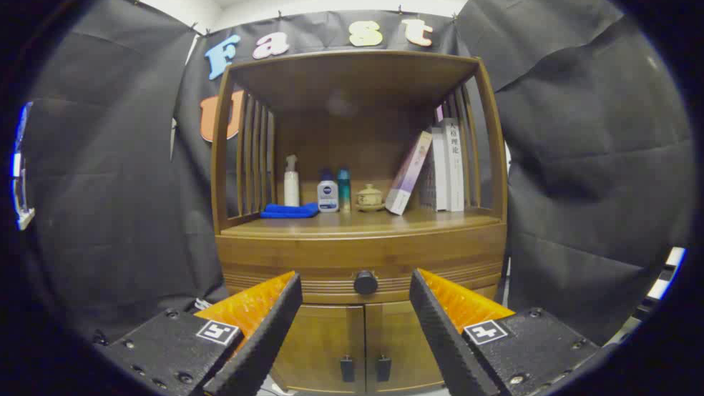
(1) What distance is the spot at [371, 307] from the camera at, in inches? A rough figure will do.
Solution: Around 14 inches.
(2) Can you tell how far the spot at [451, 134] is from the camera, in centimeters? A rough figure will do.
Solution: 52 centimeters from the camera.
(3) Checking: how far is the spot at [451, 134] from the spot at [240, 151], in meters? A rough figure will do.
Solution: My estimate is 0.52 meters.
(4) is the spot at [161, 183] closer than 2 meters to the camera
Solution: Yes.
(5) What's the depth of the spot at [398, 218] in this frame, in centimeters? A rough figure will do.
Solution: Its depth is about 50 centimeters.
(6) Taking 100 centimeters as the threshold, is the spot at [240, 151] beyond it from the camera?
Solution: No.
